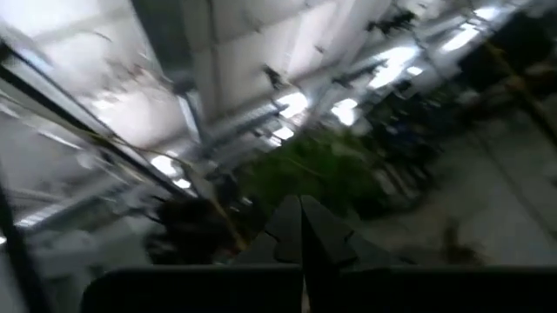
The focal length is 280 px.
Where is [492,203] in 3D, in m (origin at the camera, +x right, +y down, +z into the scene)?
(2.333, 0.482, 3.026)

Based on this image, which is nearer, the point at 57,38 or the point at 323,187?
the point at 323,187

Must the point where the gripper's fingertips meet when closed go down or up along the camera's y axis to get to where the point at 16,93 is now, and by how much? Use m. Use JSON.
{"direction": "up", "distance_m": 0.523}

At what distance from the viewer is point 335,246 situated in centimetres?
6.8

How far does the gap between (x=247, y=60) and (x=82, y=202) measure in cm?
337.3

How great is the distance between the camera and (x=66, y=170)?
11.792 ft

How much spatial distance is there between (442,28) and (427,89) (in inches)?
33.80

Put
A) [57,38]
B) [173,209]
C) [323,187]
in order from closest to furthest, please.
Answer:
[323,187] < [173,209] < [57,38]

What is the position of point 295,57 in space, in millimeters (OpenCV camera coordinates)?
(257, -1372, 3810)

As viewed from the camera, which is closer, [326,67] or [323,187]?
[323,187]

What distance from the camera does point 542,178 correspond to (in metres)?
2.90

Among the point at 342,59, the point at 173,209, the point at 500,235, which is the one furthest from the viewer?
the point at 342,59

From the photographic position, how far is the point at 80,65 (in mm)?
2523

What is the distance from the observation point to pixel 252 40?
3.21 m

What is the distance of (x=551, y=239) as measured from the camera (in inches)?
86.35

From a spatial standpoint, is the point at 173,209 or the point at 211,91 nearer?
the point at 173,209

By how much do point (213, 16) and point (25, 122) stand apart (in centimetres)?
209.1

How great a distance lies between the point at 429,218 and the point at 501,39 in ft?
6.74

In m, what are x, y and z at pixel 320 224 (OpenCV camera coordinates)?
(0.013, 0.019, 0.080)

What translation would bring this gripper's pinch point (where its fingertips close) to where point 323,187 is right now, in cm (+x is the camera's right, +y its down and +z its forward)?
(6.7, 2.8, 35.9)

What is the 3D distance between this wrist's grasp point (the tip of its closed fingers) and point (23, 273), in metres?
0.81

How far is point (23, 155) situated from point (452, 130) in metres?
5.52

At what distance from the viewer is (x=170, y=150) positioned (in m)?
4.43

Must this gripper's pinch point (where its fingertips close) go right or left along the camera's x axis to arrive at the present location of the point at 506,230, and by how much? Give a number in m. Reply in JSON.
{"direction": "right", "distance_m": 2.101}

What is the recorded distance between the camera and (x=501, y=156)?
12.201ft

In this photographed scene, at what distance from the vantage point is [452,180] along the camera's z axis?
387.0cm

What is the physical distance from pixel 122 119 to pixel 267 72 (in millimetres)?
1926
